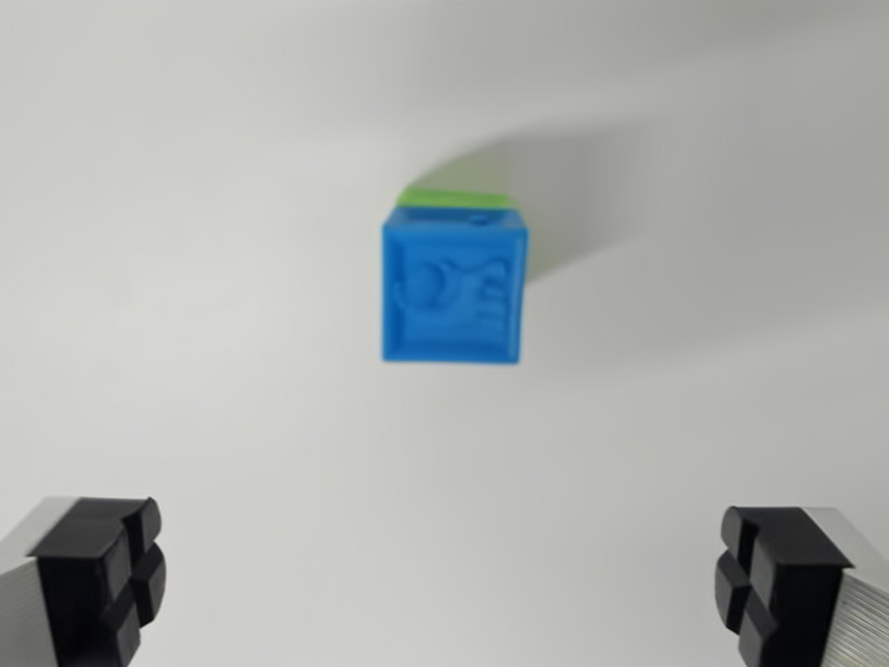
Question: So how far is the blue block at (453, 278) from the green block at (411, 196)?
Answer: 3.2 in

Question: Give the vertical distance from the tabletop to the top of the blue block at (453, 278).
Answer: 4.0 in

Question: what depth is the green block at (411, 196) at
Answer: 13.0 in

